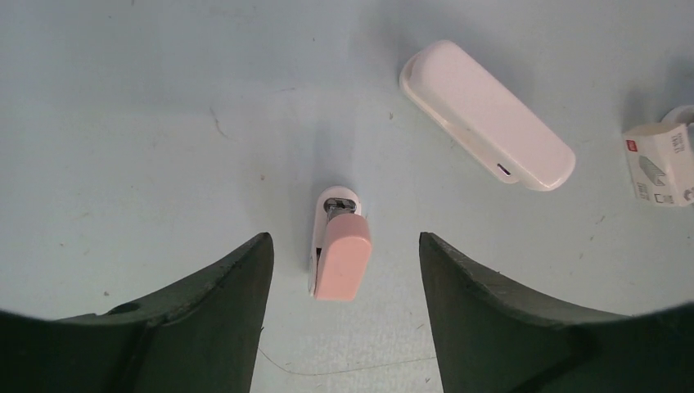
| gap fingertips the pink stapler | 2.2 cm |
